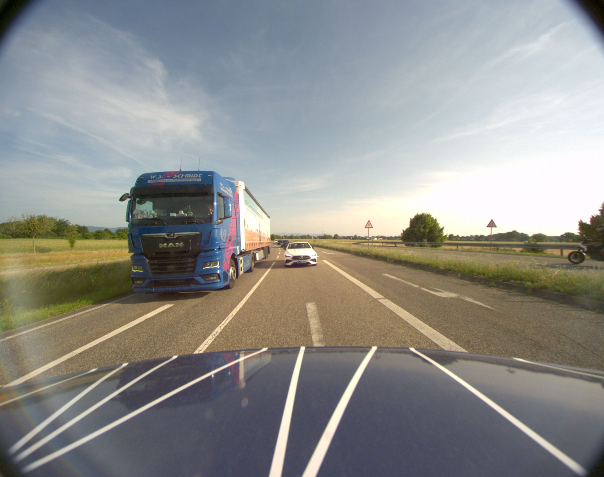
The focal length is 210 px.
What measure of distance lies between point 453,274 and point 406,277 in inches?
64.0

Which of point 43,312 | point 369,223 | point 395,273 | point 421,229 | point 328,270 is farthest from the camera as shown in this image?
point 421,229

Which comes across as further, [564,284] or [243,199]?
[243,199]

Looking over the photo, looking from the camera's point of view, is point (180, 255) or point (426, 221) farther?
point (426, 221)

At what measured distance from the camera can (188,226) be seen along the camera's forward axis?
5.50 meters

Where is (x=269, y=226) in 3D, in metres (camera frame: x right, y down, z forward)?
(-3.34, -1.36, 20.86)

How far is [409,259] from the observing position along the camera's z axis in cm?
1167

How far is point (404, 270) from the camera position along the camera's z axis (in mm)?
10230

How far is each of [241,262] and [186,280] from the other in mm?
2861

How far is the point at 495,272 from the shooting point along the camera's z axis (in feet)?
24.5

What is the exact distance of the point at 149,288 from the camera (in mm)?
5591

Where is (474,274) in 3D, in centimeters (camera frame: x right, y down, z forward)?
(594, 117, 736)

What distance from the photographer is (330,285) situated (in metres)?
7.70

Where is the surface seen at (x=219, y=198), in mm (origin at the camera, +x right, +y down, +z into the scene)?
(-2489, -1275, 6324)

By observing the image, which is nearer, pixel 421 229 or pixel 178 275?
pixel 178 275

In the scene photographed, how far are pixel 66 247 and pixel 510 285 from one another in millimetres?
55754

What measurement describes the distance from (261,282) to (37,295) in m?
6.90

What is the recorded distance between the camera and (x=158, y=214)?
21.6ft

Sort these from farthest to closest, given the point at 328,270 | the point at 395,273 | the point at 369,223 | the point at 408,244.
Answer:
1. the point at 408,244
2. the point at 369,223
3. the point at 328,270
4. the point at 395,273

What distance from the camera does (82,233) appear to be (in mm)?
34284

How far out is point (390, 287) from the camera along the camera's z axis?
7.10 meters

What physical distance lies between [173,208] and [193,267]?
259 cm

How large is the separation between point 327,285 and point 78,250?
50821 mm
